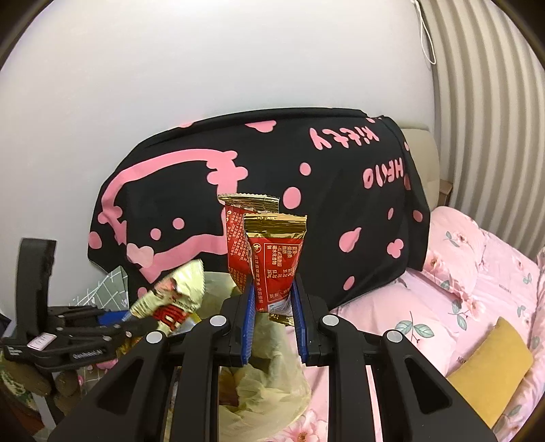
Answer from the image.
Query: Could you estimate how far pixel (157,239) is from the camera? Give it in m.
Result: Close to 0.315 meters.
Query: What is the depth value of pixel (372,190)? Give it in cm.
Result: Roughly 54.1 centimeters.
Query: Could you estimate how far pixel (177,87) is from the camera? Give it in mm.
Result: Looks like 329 millimeters.
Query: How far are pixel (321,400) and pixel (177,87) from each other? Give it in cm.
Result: Just about 70.1 centimeters.
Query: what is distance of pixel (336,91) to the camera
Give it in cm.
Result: 54.4 centimeters, roughly.
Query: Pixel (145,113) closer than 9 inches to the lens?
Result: no
